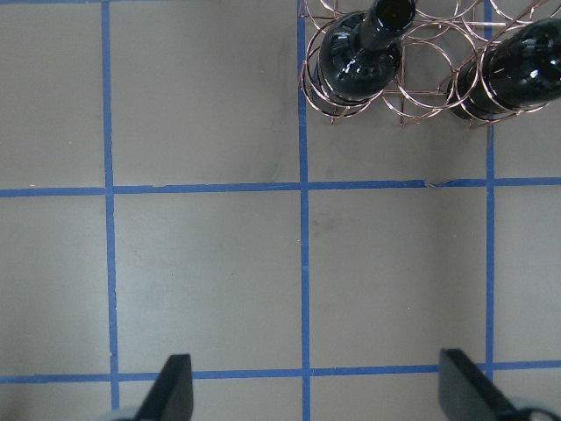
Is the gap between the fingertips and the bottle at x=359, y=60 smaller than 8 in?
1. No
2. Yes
1
